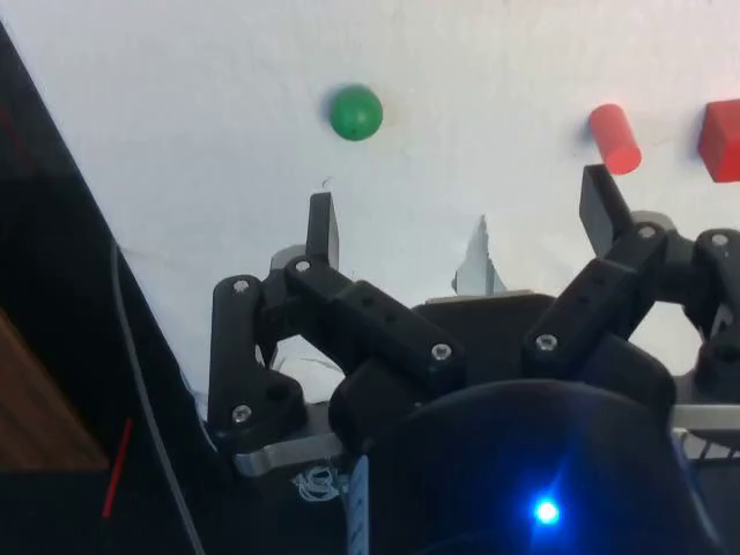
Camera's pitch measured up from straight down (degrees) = 46
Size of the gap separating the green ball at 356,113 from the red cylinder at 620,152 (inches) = 6.9
